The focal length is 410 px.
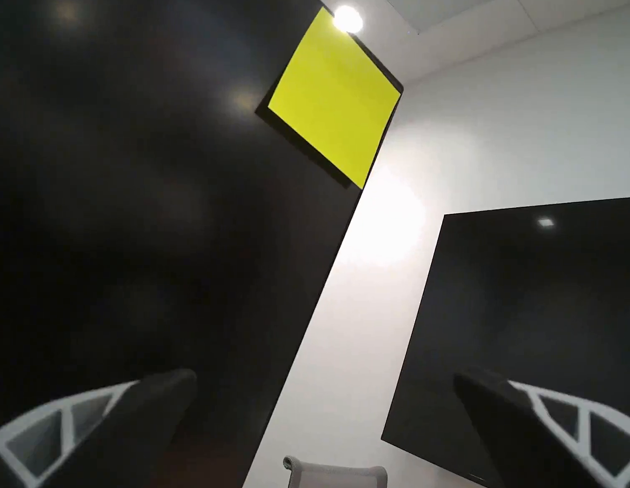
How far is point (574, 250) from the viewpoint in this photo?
3.981 feet

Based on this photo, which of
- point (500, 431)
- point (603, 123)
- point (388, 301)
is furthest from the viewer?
point (388, 301)

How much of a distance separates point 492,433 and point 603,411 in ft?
0.084

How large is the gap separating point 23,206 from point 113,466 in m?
0.118

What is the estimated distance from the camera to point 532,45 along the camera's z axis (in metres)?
1.945

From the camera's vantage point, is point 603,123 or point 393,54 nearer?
point 603,123

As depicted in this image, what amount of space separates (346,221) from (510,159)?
69.18 inches

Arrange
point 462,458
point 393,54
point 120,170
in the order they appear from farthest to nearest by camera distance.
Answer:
1. point 393,54
2. point 462,458
3. point 120,170

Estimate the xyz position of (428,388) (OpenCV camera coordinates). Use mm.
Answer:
(406, 512, 1391)

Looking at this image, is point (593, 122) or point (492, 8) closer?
point (593, 122)

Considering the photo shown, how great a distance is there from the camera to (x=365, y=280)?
2136 mm

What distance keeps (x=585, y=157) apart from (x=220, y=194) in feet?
5.554

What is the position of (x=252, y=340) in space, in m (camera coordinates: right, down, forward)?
(-0.034, 0.052, 0.217)

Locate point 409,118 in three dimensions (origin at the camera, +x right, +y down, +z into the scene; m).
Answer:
(0.584, -0.780, 2.495)

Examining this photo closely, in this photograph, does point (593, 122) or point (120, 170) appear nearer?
point (120, 170)

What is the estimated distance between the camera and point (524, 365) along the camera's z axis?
1174 millimetres

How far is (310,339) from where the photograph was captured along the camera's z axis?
2.275m

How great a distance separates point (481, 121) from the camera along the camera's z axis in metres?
2.002

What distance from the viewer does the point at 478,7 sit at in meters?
1.981

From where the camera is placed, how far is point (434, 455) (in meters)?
1.256

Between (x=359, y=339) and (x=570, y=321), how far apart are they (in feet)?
3.389

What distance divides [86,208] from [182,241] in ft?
0.141

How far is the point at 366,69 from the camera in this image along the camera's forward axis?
9.67 inches
